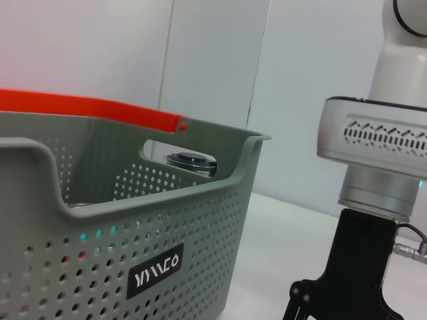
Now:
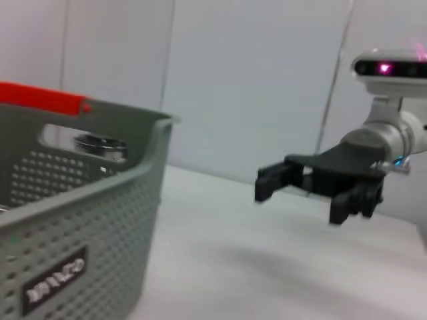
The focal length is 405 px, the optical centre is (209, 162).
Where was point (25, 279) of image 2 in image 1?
[133, 263]
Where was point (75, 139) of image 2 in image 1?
[168, 157]
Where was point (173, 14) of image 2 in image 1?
[263, 46]
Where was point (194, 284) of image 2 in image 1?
[275, 304]
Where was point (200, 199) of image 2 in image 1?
[281, 224]
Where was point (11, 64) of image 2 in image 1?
[120, 87]
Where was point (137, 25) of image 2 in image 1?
[229, 55]
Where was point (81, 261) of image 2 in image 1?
[176, 257]
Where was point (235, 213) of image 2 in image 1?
[318, 242]
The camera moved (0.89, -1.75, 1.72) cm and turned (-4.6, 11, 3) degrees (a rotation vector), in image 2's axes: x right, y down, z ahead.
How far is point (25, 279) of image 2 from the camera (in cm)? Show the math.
In image 1: (133, 263)
Lens distortion: small
Corrected for the turn = (133, 263) rotated by (4.6, -11, -3) degrees = (55, 240)
Shift in y = 240 − 279 = -39 px
Pixels from centre = 240 − 162 = 78 px
Depth = (focal length × move down − pixels from centre × move ahead) / shift = (405 × (-1.75) − 78 × 1.72) / (-39) = (-708.75 − 134.16) / (-39) = -842.91 / (-39) = 21.6 cm
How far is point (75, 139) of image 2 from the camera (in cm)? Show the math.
In image 1: (168, 157)
Lens distortion: small
Corrected for the turn = (168, 157) rotated by (4.6, -11, -3) degrees = (85, 128)
Shift in y = 128 − 139 = -11 px
Pixels from centre = 128 − 162 = -34 px
Depth = (focal length × move down − pixels from centre × move ahead) / shift = (405 × (-1.75) − (-34) × 1.72) / (-11) = (-708.75 − (-58.48)) / (-11) = -650.27 / (-11) = 59.1 cm
